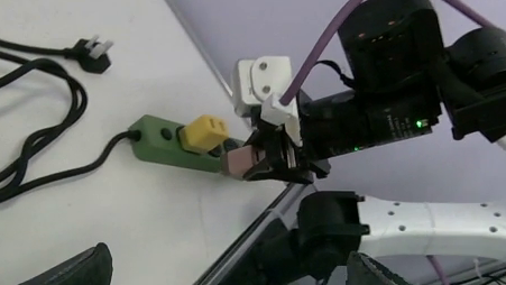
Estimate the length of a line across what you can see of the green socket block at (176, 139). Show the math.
Real size ≈ 5.2 cm
Endpoints: (172, 166), (179, 123)
Size in pixels = √((179 − 172)² + (166 − 123)²) = 44 px
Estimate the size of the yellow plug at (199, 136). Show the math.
Real size ≈ 5.8 cm
Endpoints: (183, 148), (223, 121)
Size in pixels = √((223 − 183)² + (148 − 121)²) = 48 px
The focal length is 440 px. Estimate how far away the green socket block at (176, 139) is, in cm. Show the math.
Distance = focal length × real size / size in pixels = 440 × 5.2 / 44 = 52.0 cm
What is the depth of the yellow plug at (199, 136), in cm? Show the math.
Distance = focal length × real size / size in pixels = 440 × 5.8 / 48 = 53.2 cm
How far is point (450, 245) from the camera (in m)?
0.47
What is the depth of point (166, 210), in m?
0.50
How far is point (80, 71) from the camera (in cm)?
49.3
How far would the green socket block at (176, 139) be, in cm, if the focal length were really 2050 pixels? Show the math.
Distance = focal length × real size / size in pixels = 2050 × 5.2 / 44 = 242.3 cm
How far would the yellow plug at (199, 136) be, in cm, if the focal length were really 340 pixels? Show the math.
Distance = focal length × real size / size in pixels = 340 × 5.8 / 48 = 41.1 cm
